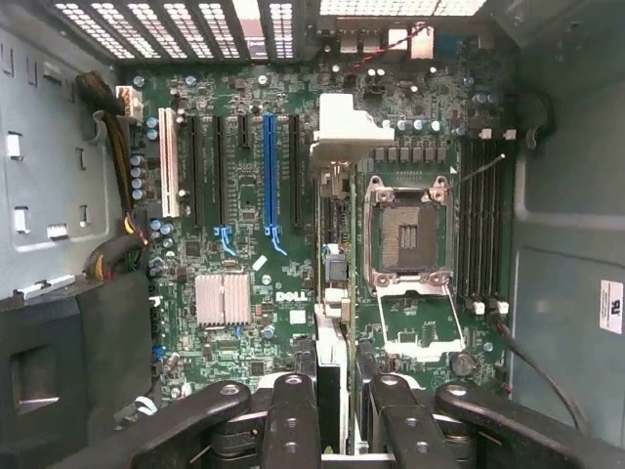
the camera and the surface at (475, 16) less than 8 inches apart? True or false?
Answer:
False
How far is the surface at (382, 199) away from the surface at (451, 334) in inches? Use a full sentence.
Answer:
Measured point to point, the surface at (382, 199) and the surface at (451, 334) are 5.4 inches apart.
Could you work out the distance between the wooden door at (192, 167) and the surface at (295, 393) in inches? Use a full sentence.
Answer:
No wooden door in view, so I can't say.
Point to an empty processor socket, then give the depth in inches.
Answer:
(410, 234), 12.9 inches
